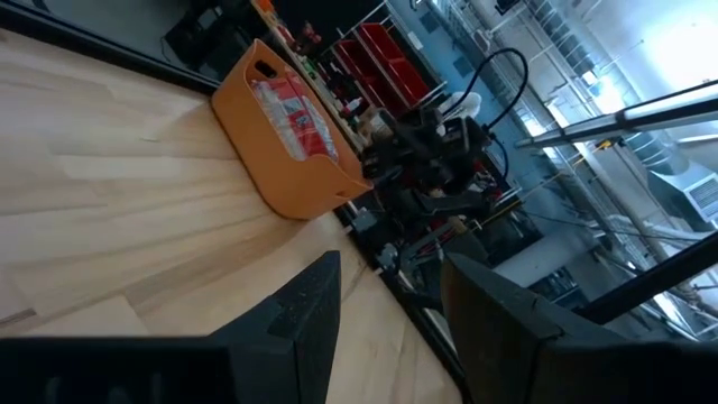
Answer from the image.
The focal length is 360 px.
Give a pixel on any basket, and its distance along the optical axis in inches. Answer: 269,167, 20.5 inches
